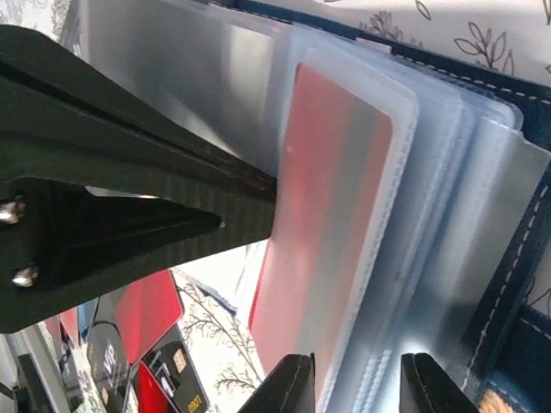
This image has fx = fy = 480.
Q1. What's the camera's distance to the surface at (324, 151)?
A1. Roughly 10.9 centimeters.

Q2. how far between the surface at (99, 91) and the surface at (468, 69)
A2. 9.0 centimeters

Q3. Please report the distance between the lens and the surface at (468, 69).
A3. That's 9.3 centimeters.

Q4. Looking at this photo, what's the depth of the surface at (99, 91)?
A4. Looks like 12.8 centimeters.

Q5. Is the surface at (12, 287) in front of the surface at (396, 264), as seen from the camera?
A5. no

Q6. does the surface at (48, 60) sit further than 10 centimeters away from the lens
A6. yes

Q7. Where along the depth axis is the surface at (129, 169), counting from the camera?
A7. The surface at (129, 169) sits about 11.8 centimeters away.

